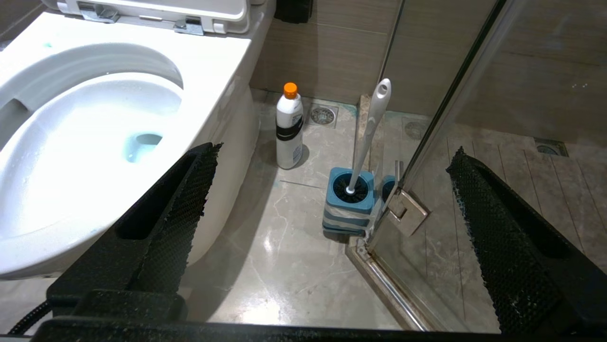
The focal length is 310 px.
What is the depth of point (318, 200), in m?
0.843
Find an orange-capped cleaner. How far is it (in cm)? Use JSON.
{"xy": [289, 128], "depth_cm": 76.1}
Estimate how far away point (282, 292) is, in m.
0.695
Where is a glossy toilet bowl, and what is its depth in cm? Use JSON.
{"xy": [71, 143], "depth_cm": 55.6}
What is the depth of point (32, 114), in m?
0.518
